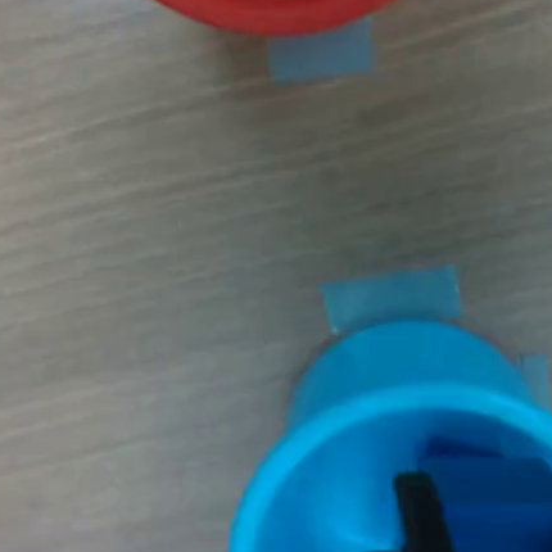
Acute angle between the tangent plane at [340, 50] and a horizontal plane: 1 degree
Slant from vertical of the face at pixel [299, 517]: 13 degrees
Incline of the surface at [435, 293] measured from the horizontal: 1 degree
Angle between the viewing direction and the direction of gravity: 17 degrees
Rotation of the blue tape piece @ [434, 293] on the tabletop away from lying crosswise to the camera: 9 degrees
